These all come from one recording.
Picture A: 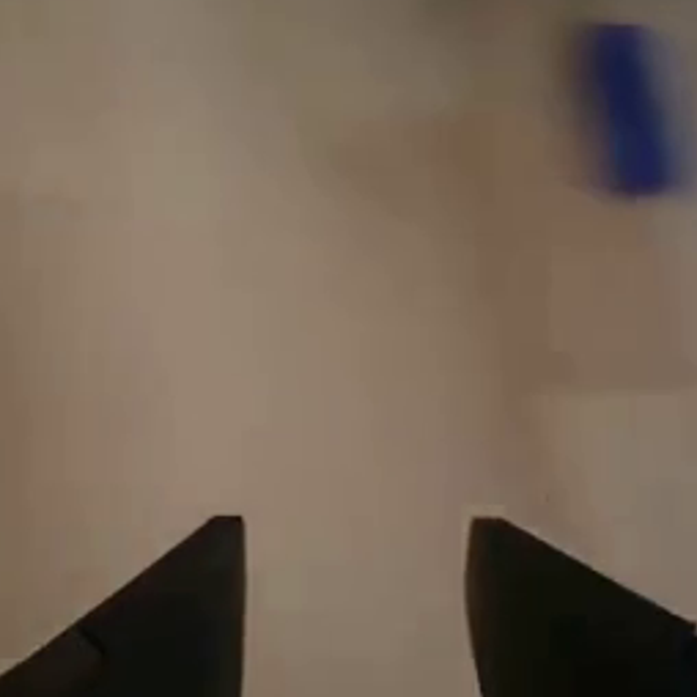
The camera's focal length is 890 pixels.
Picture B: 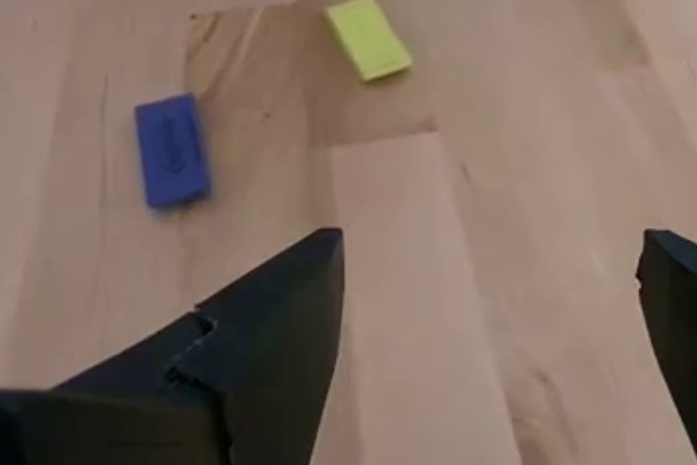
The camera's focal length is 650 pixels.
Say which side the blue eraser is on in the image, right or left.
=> left
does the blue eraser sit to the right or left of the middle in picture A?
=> right
